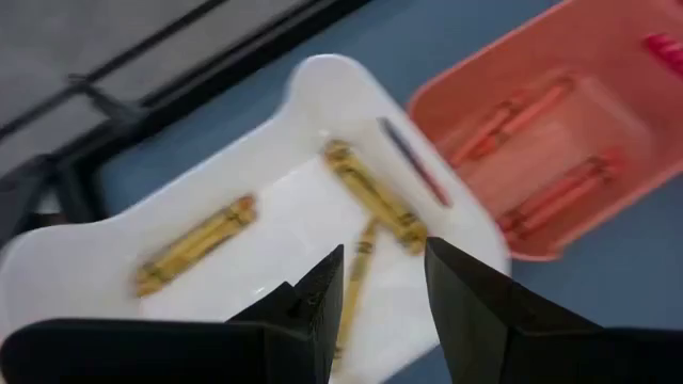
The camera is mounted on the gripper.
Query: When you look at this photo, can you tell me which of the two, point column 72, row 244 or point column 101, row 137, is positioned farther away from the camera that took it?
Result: Point column 101, row 137
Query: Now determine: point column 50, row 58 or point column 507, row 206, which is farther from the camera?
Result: Point column 50, row 58
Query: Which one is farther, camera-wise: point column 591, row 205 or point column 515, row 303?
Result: Point column 591, row 205
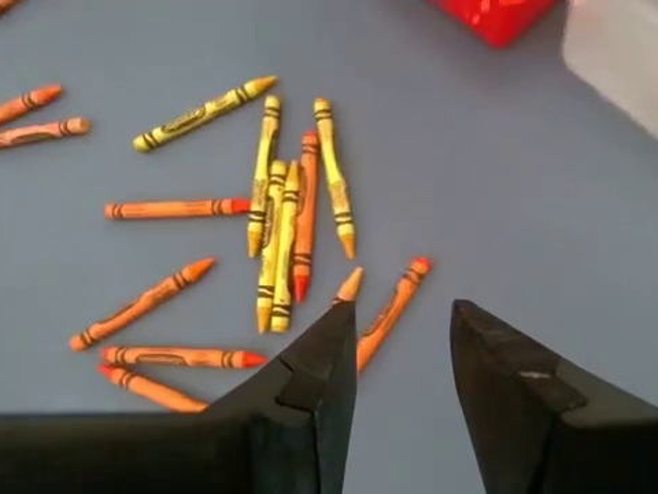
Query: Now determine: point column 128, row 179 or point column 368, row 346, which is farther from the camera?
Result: Point column 128, row 179
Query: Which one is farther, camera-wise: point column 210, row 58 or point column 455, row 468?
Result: Point column 210, row 58
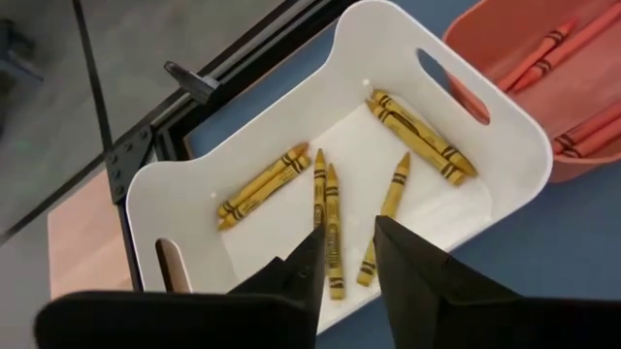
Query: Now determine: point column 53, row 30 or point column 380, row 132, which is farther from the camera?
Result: Point column 53, row 30
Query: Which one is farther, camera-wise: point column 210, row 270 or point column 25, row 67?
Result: Point column 25, row 67
